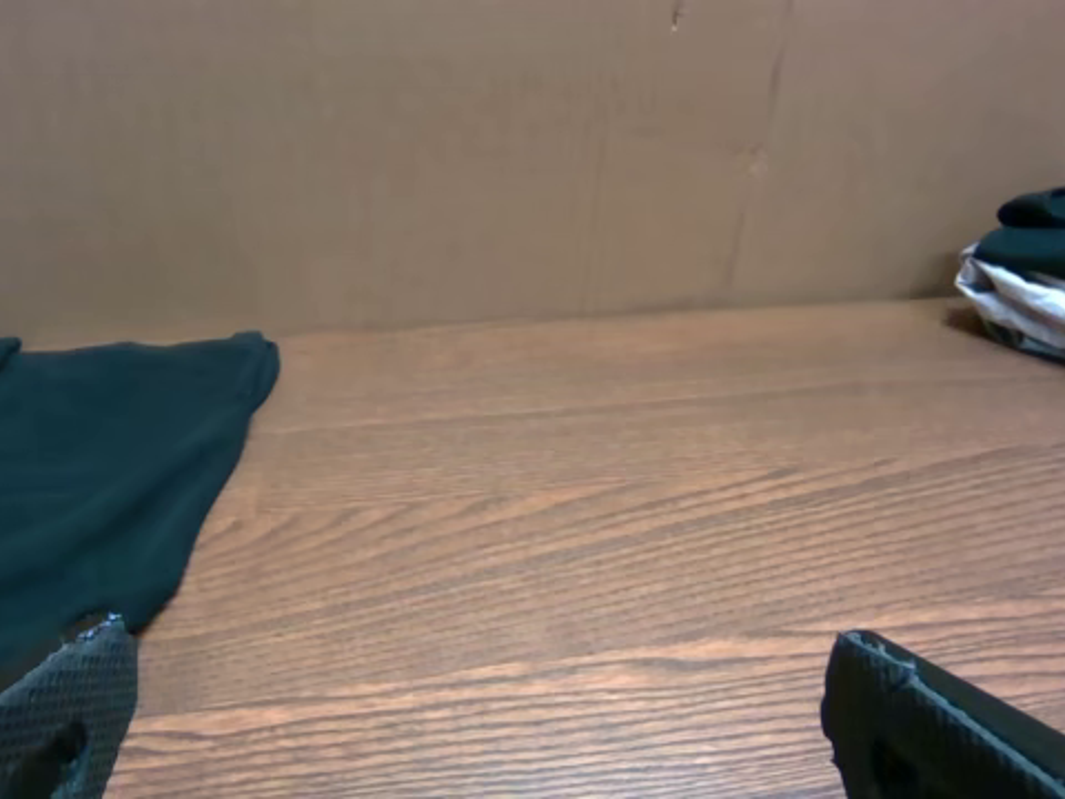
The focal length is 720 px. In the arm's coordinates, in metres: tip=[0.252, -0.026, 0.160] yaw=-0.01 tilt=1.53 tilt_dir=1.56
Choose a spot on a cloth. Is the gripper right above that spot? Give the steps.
Cloth: pixel (3, 476)
Where the gripper would land: below the picture
Gap right in the picture ≈ -0.262 m
Gap up in the picture ≈ 0.258 m
Picture right, in the arm's axes = (cos(yaw), sin(yaw)) = (cos(-0.01), sin(-0.01)) = (1.000, -0.010)
Picture up, in the arm's axes = (-sin(yaw), cos(yaw)) = (0.010, 1.000)
Move = gap right × picture right + gap up × picture up = -0.262 × (1.000, -0.010) + 0.258 × (0.010, 1.000) = (-0.259, 0.261) m
Target = tip + move = (0.252, -0.026) + (-0.259, 0.261) = (-0.007, 0.235) m
Length of the move = √((-0.259)² + 0.261²) = 0.368 m
Lined up (within 0.02 m)? 0.368 ≥ 0.02, so no
